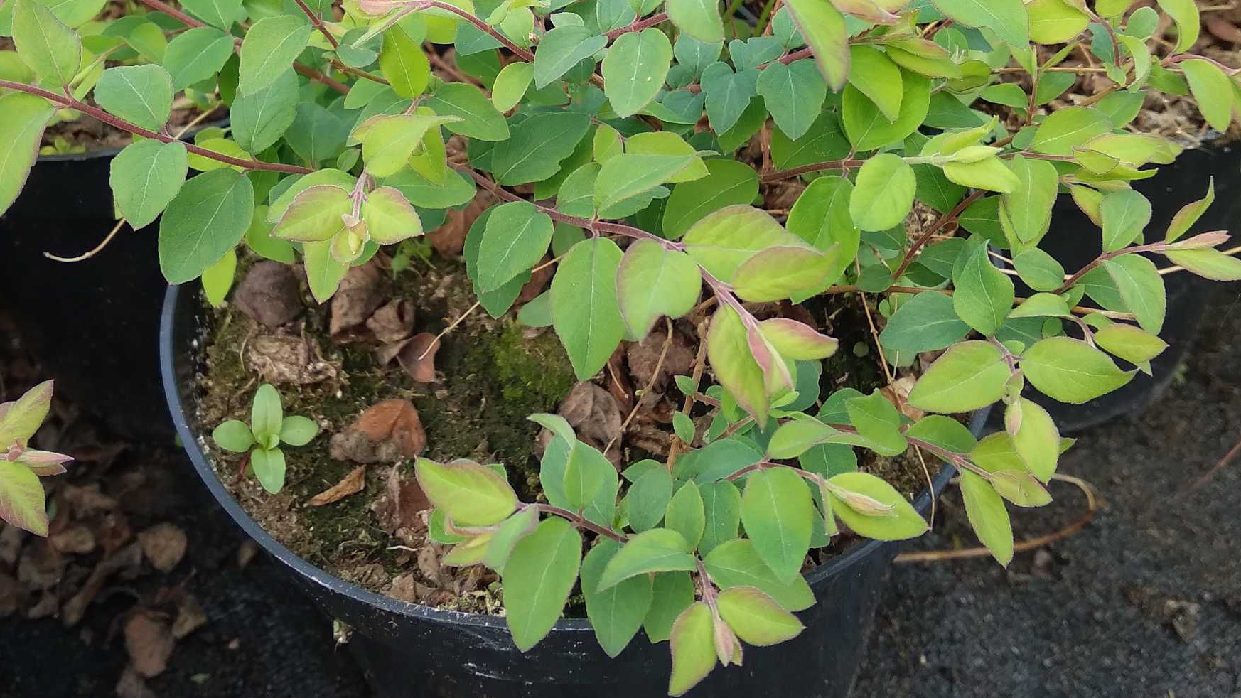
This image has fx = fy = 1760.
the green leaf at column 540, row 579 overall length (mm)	31
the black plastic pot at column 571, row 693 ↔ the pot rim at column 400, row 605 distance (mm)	67
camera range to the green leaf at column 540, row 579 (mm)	398
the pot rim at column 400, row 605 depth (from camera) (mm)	479
